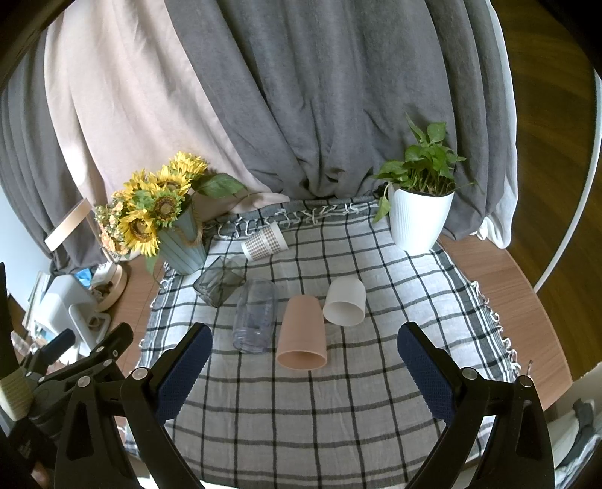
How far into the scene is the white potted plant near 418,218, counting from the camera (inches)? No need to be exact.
16 in

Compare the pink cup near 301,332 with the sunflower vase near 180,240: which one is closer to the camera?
The pink cup

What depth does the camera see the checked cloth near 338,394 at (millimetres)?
295 mm

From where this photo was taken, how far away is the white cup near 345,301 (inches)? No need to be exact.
13 in

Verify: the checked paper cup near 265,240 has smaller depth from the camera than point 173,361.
No

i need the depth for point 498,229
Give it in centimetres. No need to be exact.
44 cm

